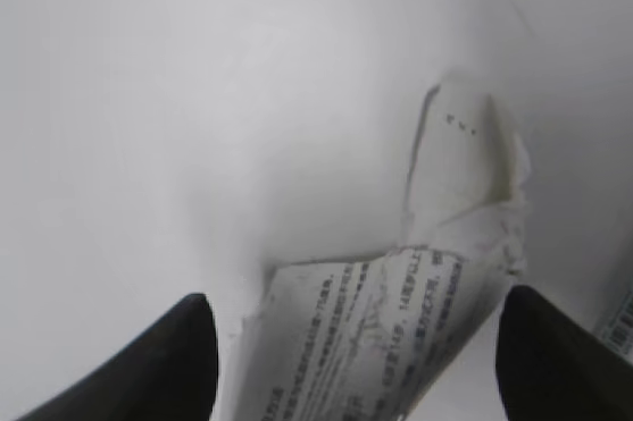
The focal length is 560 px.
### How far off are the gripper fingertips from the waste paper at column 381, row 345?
The gap from the gripper tips to the waste paper is around 1.5 cm.

